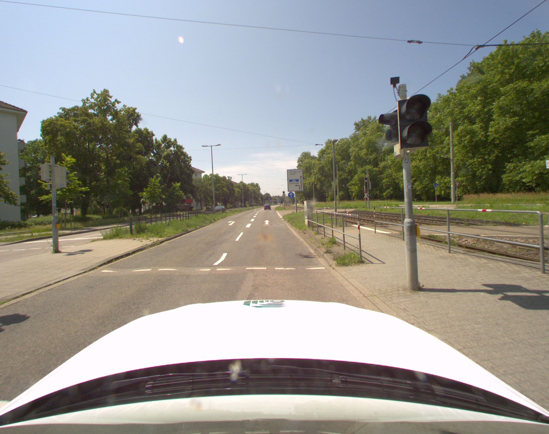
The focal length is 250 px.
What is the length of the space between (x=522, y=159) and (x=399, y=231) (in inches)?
1378

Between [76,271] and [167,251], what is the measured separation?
2.89m

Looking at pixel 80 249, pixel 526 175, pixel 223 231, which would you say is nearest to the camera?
pixel 80 249

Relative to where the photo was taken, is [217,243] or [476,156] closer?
[217,243]

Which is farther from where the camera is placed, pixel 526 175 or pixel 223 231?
pixel 526 175

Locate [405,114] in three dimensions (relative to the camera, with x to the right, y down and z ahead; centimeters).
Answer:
(197, -153, 390)

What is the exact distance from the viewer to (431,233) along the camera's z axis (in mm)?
9177

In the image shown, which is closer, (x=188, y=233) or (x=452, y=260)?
(x=452, y=260)

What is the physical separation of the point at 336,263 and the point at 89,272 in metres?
5.91

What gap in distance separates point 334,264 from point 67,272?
626 centimetres

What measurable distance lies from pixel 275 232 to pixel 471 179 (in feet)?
125

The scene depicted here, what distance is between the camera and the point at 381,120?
453 centimetres

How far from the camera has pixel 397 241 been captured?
315 inches

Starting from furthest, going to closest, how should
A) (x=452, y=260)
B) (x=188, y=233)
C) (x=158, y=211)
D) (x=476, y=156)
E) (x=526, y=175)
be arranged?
(x=158, y=211)
(x=476, y=156)
(x=526, y=175)
(x=188, y=233)
(x=452, y=260)

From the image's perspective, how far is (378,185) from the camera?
72126mm

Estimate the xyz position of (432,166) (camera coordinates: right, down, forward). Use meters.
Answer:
(28.33, -9.16, 47.39)

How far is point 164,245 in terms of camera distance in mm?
9780

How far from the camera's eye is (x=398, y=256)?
6.26 meters

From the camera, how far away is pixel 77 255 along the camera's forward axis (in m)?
7.30

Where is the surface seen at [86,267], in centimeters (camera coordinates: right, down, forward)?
(-471, 123, 615)

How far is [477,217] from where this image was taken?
14113 mm

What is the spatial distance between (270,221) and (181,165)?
137 ft

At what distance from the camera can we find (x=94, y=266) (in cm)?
631
